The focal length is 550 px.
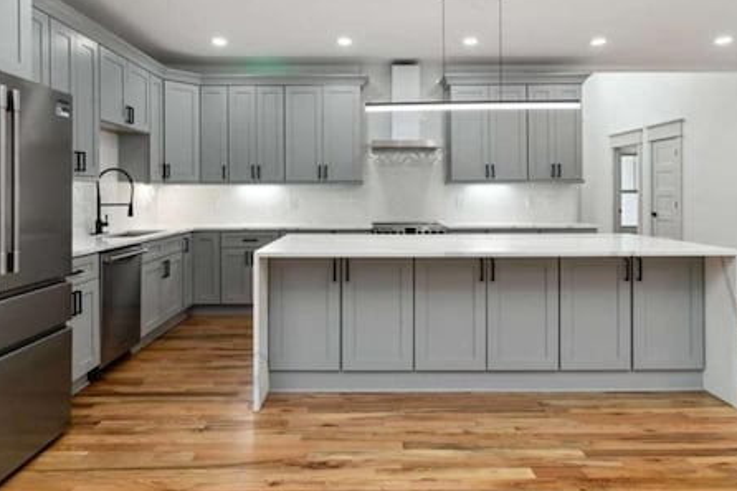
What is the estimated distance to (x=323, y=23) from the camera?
15.2ft

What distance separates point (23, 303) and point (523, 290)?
2684mm

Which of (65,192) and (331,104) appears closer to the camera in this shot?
(65,192)

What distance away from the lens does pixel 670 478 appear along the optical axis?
96.3 inches

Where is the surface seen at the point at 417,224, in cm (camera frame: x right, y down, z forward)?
(54, -25, 607)

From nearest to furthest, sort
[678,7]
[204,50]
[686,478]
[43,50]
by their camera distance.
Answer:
1. [686,478]
2. [43,50]
3. [678,7]
4. [204,50]

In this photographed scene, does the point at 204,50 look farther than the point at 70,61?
Yes

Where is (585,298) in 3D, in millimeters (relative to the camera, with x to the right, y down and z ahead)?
(1364, 326, 3460)

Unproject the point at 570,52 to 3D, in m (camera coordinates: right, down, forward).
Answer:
(2.09, -2.00, 5.53)

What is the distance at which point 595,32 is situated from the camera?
15.9ft

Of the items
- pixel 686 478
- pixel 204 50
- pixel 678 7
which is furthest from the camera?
pixel 204 50

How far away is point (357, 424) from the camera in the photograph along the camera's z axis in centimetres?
306

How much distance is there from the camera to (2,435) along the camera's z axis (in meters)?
2.40

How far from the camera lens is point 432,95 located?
6249 millimetres

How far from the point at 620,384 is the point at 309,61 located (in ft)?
14.5

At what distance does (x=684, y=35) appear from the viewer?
4.94 meters

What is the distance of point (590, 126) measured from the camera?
9.07m

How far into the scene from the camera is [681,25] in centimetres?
465

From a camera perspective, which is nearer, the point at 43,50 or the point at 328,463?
the point at 328,463

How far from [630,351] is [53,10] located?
14.3ft

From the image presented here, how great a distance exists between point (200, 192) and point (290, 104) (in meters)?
1.46

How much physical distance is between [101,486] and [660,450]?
2561mm

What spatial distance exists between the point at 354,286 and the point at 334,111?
9.80 ft
